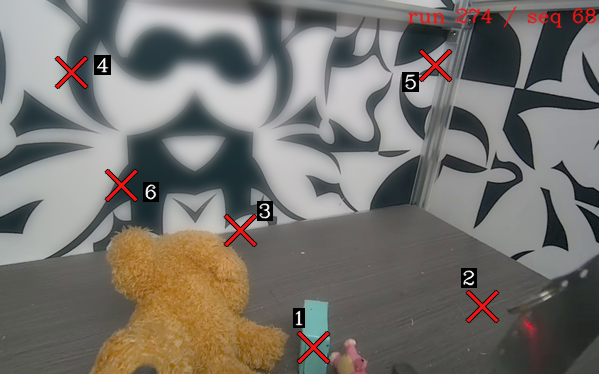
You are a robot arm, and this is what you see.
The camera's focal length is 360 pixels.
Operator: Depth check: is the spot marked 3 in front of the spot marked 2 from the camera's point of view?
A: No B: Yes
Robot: A
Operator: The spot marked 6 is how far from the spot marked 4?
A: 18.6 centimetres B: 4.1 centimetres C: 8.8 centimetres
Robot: A
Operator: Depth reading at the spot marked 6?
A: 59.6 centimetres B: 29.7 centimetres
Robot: A
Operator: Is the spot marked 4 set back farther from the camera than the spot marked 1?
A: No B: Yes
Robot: B
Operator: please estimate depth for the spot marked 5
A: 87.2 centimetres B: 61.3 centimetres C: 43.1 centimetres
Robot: A
